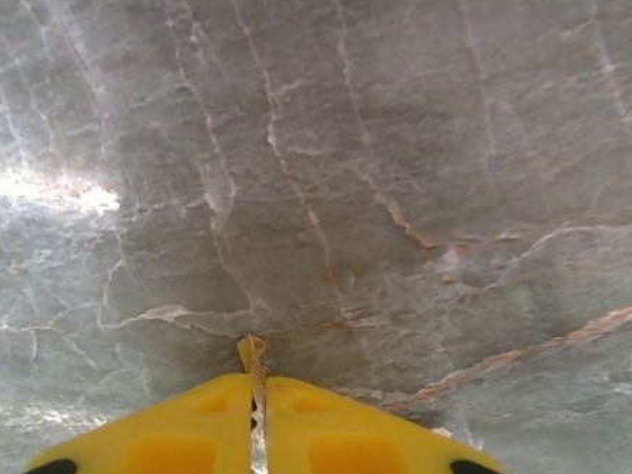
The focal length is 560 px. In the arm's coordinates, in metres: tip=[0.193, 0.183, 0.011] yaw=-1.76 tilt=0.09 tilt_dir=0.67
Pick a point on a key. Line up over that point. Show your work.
Key: at (252, 352)
Going straight down, the gripper lands at: (264, 398)
Error right in the picture ~ -0.002 m
Error up in the picture ~ 0.010 m
Picture right, in the arm's axes = (cos(yaw), sin(yaw)) = (cos(-1.76), sin(-1.76)) = (-0.188, -0.982)
Picture up, in the arm's axes = (-sin(yaw), cos(yaw)) = (0.982, -0.188)
Move = error right * picture right + error up * picture up = -0.002 * (-0.188, -0.982) + 0.010 * (0.982, -0.188) = (0.010, 0.000) m
Target = tip + move = (0.193, 0.183) + (0.010, 0.000) = (0.203, 0.183) m
Length of the move = sqrt(0.010**2 + 0.000**2) = 0.010 m
Lined up already (within 0.02 m)? 0.010 < 0.02, so yes
